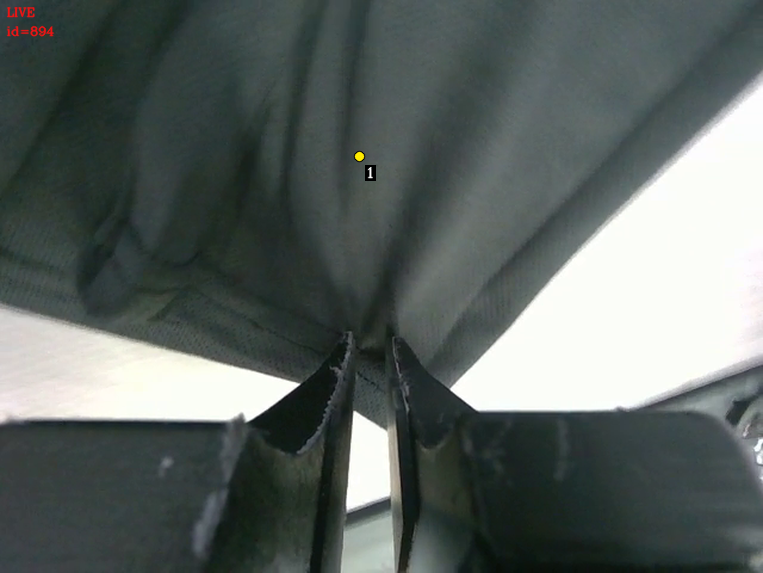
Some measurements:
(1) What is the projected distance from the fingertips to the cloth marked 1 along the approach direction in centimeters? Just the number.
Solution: 2.0
